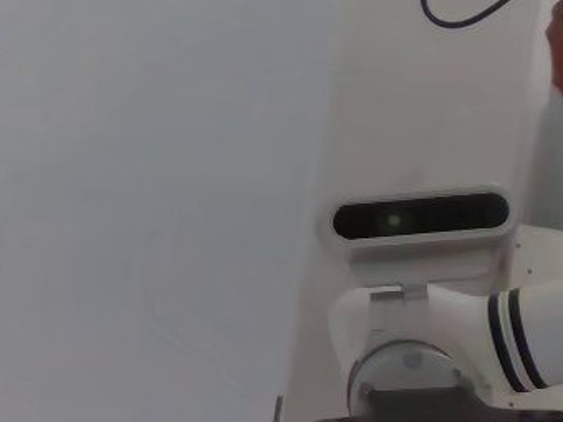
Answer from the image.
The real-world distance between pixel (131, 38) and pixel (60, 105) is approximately 8.0 cm.
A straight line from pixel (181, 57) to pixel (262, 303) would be 21.0 cm long.
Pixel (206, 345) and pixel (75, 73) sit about 24.6 cm from each other.
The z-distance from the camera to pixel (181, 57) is 81.4 cm.
